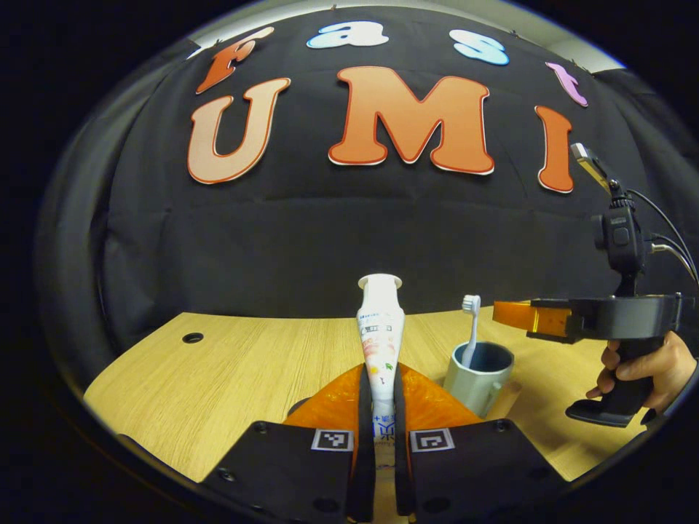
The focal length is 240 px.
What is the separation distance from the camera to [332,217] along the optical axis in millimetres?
511

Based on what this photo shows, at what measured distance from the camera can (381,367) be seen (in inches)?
4.56

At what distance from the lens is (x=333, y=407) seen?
0.277 feet

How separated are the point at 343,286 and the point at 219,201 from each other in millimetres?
396

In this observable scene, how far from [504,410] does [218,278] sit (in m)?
0.671

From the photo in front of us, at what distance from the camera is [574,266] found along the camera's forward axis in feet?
1.810

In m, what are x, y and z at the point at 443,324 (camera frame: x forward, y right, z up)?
(0.517, 0.227, -0.176)

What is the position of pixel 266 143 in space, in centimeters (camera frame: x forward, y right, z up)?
(44.9, -20.2, 30.6)

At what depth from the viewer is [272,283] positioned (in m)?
0.565

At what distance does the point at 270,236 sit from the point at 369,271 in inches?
10.03

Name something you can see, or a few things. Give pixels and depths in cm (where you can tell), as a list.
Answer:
- toothpaste tube (380, 335): 13.1 cm
- toothbrush (472, 307)
- blue-grey cup (478, 375): 19.6 cm
- counter (222, 364): 36.5 cm

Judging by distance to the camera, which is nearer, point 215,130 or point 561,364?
point 561,364

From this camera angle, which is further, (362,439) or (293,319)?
(293,319)

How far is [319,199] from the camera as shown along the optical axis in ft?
1.629

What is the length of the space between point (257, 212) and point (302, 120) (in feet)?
0.857

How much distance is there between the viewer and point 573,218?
492 mm

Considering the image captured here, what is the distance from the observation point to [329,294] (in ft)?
1.889

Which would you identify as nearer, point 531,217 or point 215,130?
point 215,130
